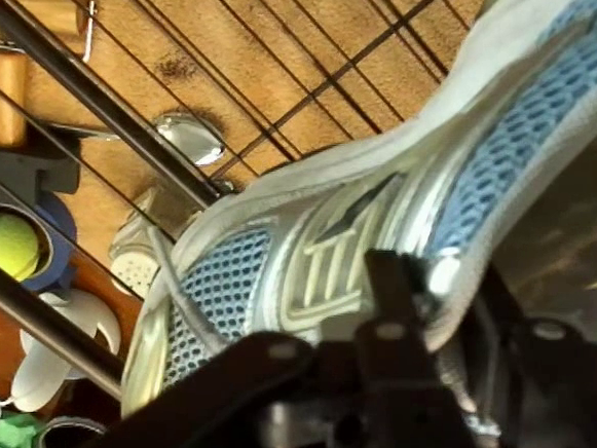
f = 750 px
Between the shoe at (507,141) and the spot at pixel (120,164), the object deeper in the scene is the spot at pixel (120,164).
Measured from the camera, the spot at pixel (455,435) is 94 millimetres away.
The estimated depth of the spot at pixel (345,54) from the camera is 557 millimetres.
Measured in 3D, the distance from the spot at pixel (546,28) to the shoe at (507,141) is 30 millimetres.
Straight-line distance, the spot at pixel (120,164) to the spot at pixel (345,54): 204 millimetres.
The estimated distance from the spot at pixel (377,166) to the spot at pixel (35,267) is 528 millimetres.
